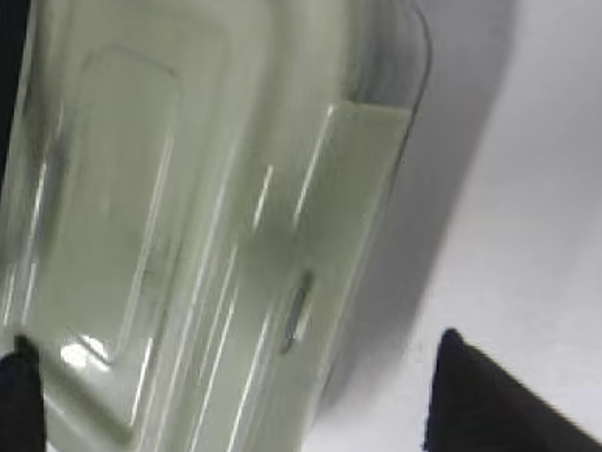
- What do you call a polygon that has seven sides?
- A heptagon
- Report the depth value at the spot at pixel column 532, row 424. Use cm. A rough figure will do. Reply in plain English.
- The distance from the camera to the spot at pixel column 532, row 424 comes out to 9 centimeters.
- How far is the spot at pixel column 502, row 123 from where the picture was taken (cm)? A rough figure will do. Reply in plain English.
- The z-distance from the camera to the spot at pixel column 502, row 123 is 18 centimeters.
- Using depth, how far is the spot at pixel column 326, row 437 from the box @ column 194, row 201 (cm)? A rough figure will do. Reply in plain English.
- Between the spot at pixel column 326, row 437 and the box @ column 194, row 201, the distance is 9 centimeters.
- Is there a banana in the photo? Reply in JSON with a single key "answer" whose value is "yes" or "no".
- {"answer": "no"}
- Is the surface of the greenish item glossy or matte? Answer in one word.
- Glossy
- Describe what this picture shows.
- A blurry close-up of a shiny, pale green container-like object with rounded edges on a whitish surface, with dark gripper parts at the lower corners.
